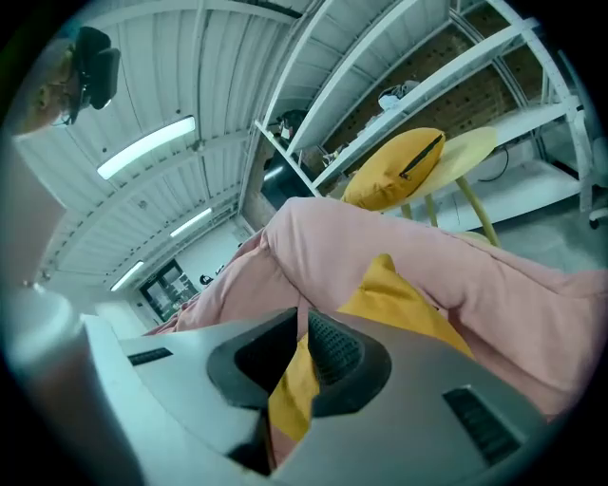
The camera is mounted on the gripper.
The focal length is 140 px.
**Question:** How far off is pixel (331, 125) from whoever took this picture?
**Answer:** 126.9 cm

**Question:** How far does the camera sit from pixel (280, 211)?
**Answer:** 28.2 cm

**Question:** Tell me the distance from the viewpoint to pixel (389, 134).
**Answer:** 108.0 cm

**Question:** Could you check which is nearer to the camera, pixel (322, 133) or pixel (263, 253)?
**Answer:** Pixel (263, 253)

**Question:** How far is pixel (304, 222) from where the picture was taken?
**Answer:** 22.9 cm

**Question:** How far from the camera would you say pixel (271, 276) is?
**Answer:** 21.9 cm

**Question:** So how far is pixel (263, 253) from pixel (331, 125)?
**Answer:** 166.2 cm

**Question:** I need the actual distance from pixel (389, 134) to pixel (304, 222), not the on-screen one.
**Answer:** 156.7 cm

